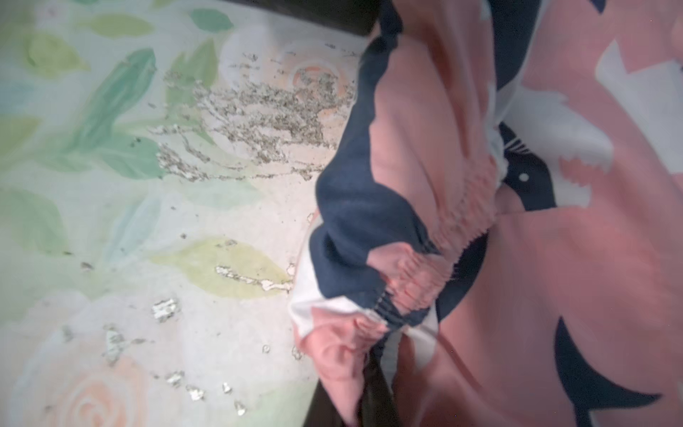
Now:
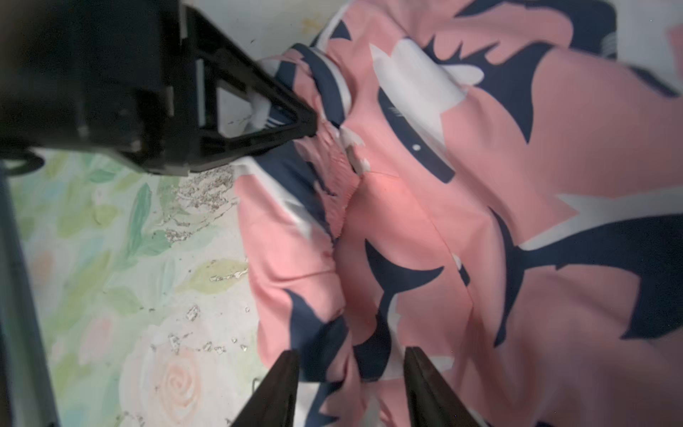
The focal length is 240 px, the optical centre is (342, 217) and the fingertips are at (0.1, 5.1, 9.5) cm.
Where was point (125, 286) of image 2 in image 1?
[47, 198]
